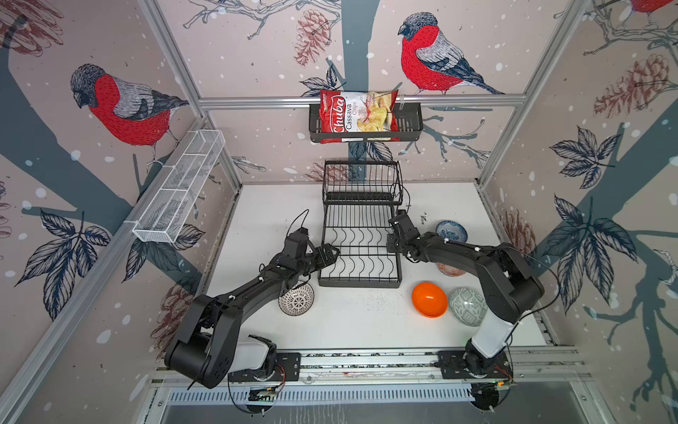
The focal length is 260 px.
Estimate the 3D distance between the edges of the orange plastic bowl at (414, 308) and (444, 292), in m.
0.117
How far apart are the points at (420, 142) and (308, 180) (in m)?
0.562
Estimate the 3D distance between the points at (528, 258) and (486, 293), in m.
0.623
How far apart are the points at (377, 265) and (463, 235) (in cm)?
35.8
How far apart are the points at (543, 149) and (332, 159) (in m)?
0.811
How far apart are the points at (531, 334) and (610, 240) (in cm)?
35.9
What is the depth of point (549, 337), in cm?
81.7
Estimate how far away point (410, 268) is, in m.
0.948
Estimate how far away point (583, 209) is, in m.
0.734
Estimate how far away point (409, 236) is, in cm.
76.0
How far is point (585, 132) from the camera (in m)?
0.725
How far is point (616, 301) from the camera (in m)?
0.652
